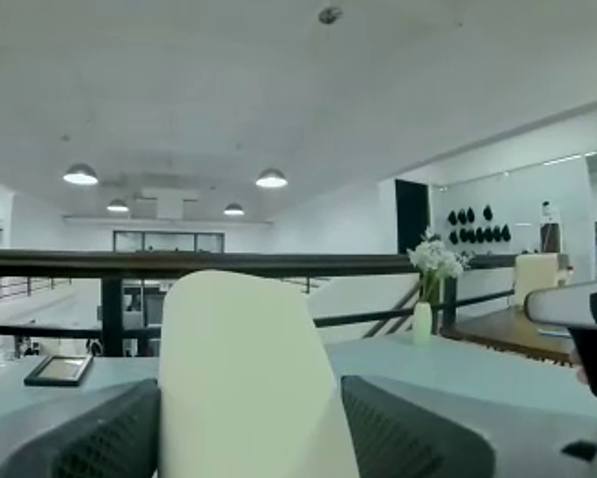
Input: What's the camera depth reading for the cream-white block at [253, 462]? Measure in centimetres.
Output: 6.7
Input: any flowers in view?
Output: yes, white ones
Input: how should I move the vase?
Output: grip its body gently, keep it upright
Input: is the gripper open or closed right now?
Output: It's open, with the jaws spread apart and a pale piece between them.
